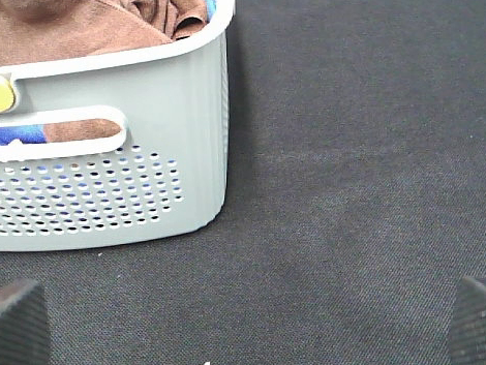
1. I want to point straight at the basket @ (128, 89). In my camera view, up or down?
It's up.
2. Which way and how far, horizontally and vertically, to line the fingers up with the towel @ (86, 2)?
The offset is 0.139 metres to the left and 0.059 metres up.
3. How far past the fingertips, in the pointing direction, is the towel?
About 0.382 metres along the axis.
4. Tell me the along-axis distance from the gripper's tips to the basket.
The basket is 0.182 metres ahead.
